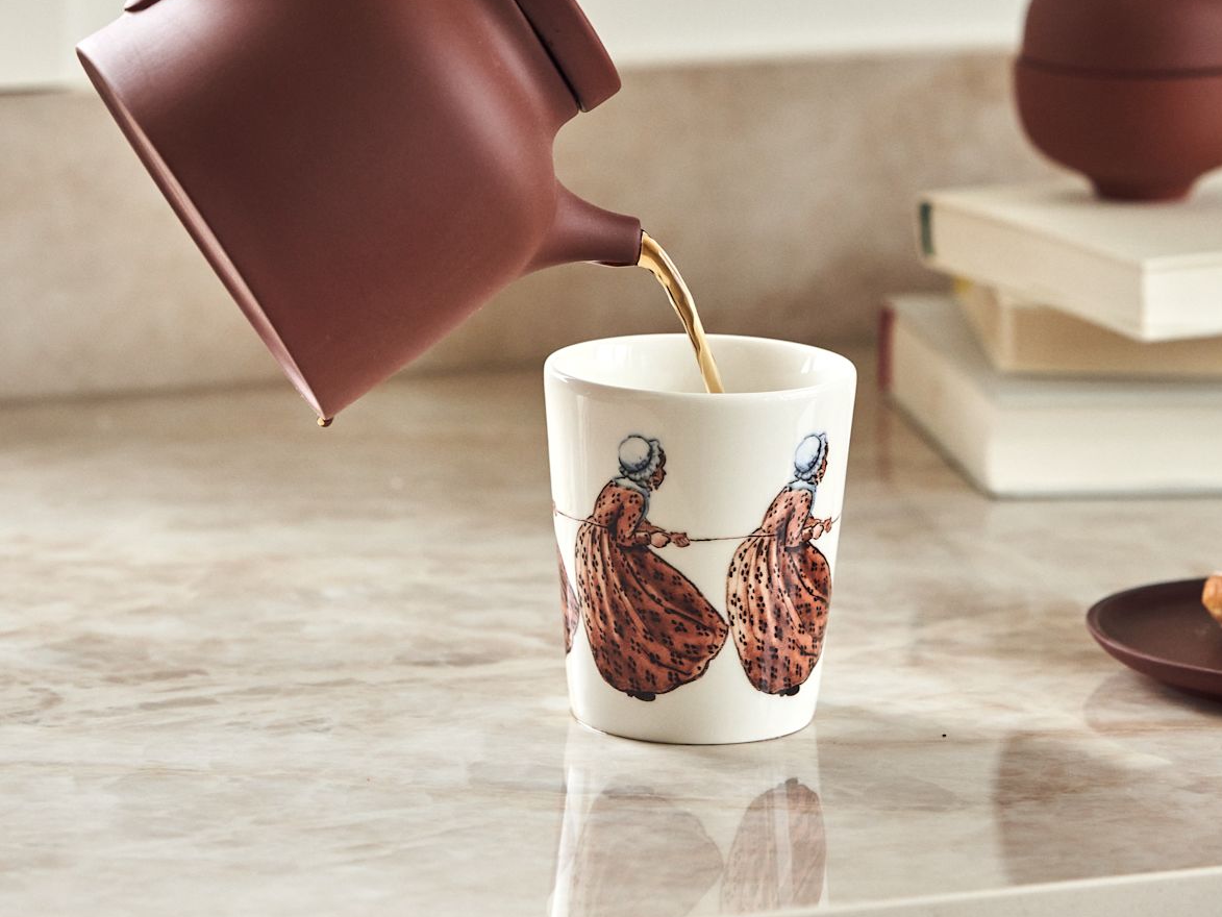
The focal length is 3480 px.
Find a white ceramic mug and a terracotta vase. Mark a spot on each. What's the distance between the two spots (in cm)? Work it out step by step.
White ceramic mug: pixel (695, 534), depth ≈ 88.7 cm
Terracotta vase: pixel (1143, 59), depth ≈ 122.1 cm
Offset in the image plane ≈ 20.6 cm
Depth offset = 122.1 - 88.7 = 33.4 cm
Straight-line distance = √(offset in the image plane² + depth offset²) = √(20.6² + 33.4²) = 39.2 cm
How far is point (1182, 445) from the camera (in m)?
1.158
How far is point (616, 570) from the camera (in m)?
0.895
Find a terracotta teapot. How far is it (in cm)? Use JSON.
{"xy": [359, 121], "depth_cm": 83.6}
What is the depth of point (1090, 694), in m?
0.942
